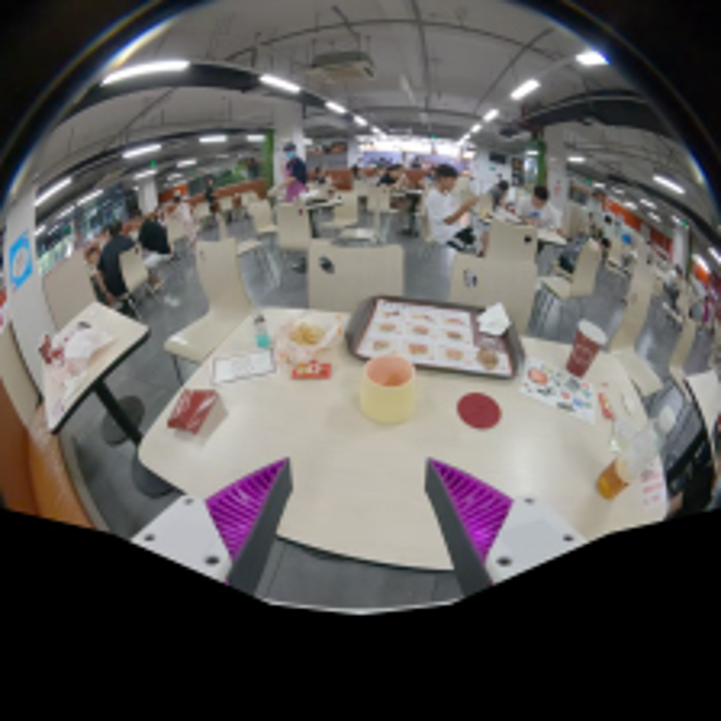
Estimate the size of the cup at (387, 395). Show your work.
True span ≈ 11.4 cm
Endpoints: (387, 358), (387, 423)
Apparent span = 423 - 358 = 65 px
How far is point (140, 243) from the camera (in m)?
2.563
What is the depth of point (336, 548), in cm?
31.8
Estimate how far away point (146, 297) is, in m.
2.981
